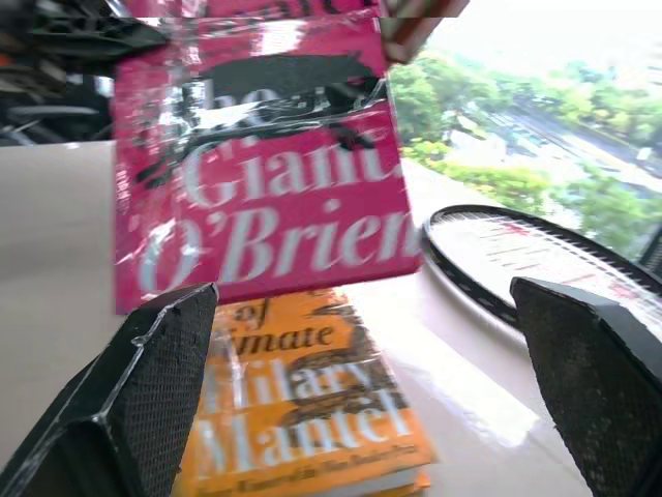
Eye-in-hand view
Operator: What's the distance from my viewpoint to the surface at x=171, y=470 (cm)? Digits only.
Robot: 7.3
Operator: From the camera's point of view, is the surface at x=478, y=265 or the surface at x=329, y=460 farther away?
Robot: surface at x=478, y=265
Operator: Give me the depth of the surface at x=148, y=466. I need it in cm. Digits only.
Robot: 6.5
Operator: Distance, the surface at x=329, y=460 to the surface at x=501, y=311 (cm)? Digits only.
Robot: 22.3
